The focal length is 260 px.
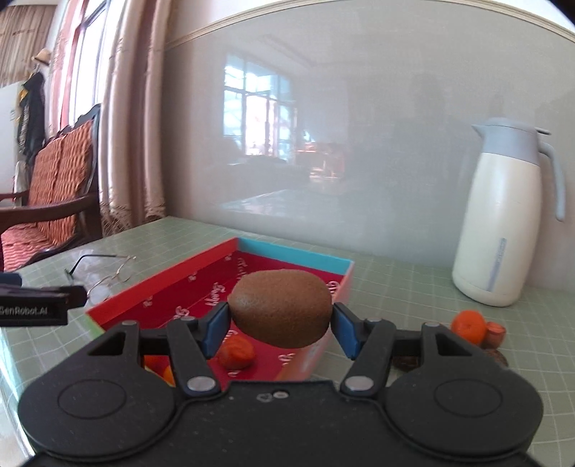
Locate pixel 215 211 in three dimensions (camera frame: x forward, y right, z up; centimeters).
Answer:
(65.9, -16.6, 8.4)

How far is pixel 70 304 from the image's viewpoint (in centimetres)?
14.4

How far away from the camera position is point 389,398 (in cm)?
5.0

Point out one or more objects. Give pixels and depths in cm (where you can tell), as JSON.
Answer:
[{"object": "oranges", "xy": [235, 354], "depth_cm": 20.2}, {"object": "red box", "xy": [316, 359]}]

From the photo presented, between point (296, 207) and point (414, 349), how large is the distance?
48.0 cm

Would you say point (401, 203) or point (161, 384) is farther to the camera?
point (401, 203)

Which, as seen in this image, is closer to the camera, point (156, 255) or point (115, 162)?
point (156, 255)

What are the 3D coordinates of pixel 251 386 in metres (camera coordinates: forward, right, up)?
(0.057, -0.007, -0.033)

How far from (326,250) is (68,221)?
86.9cm

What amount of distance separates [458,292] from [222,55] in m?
0.694

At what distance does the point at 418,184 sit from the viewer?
0.414 meters

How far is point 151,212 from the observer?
0.672 meters

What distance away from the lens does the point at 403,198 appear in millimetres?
435

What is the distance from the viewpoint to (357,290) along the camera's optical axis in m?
0.344

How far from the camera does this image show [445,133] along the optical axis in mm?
364

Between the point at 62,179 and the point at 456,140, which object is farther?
the point at 62,179

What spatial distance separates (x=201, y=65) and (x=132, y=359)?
0.721 metres

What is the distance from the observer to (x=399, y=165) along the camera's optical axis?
42.3cm
